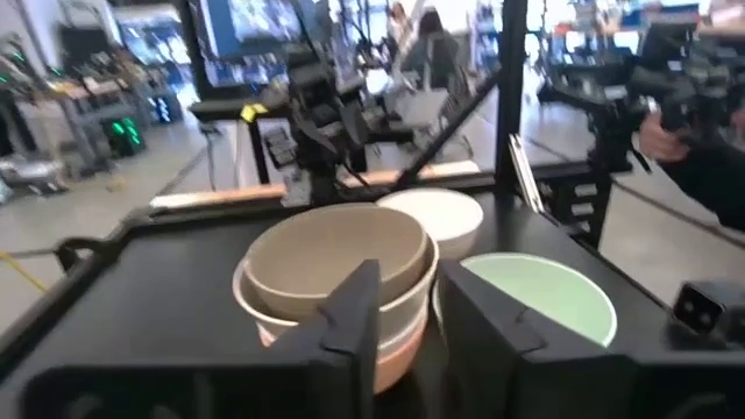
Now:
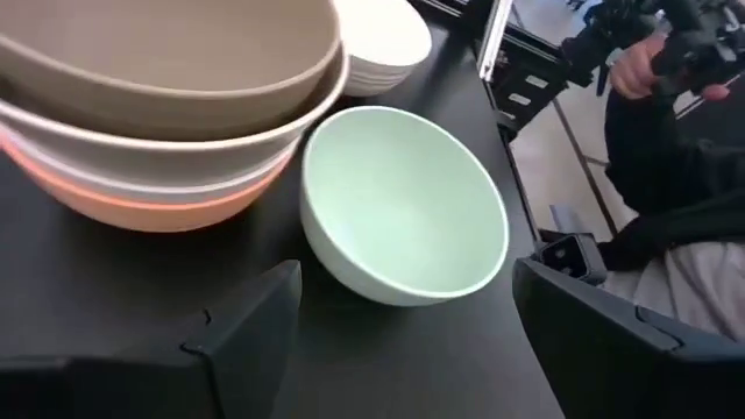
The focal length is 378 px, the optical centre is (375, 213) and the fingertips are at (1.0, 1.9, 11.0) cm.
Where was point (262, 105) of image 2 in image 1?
[394, 284]
